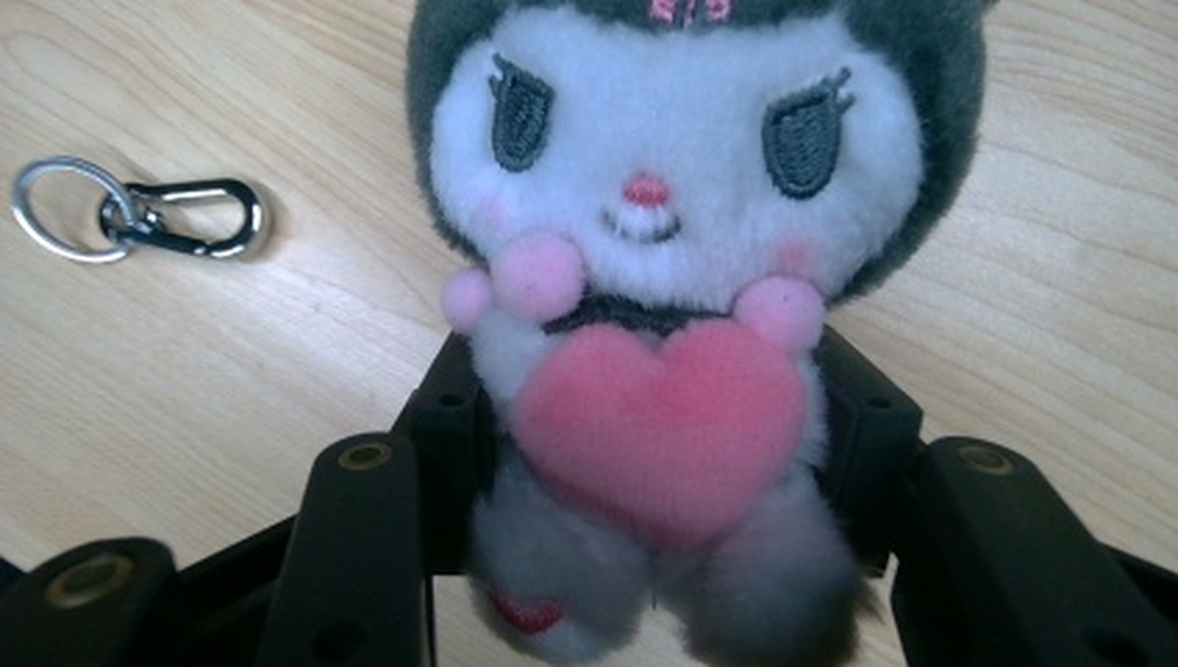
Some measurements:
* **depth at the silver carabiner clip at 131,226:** 6.5 inches
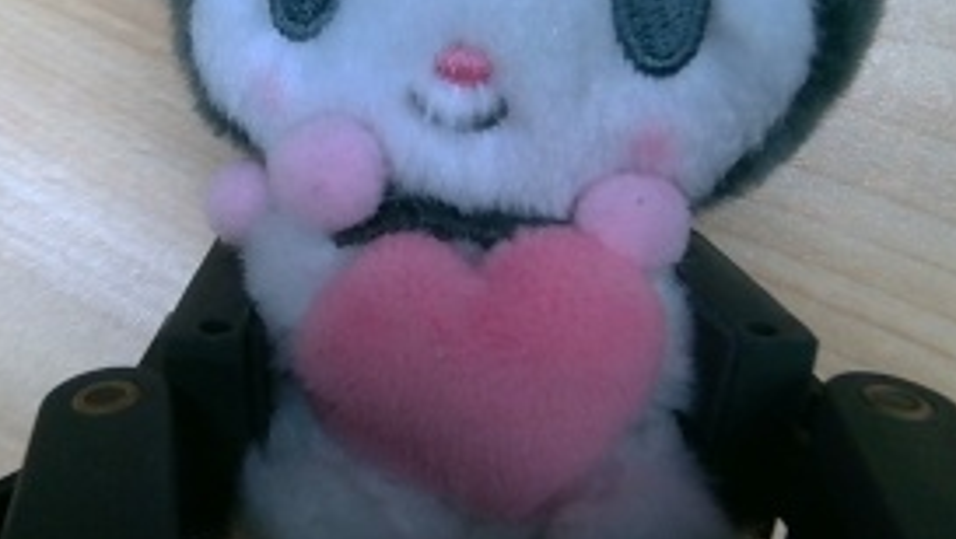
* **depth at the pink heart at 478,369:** 2.8 inches
